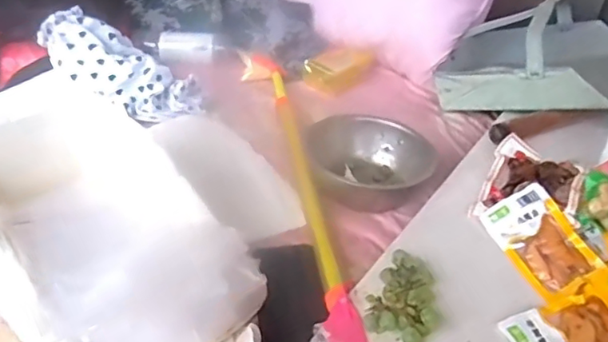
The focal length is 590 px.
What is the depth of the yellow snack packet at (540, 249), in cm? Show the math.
Endpoints: (502, 199), (576, 291)
Actual size ≈ 13.5 cm
Size in the image = √((576 − 502)² + (291 − 199)²) = 118 px
Depth = focal length × actual size ÷ size in the image = 590 × 13.5 ÷ 118 = 67.5 cm
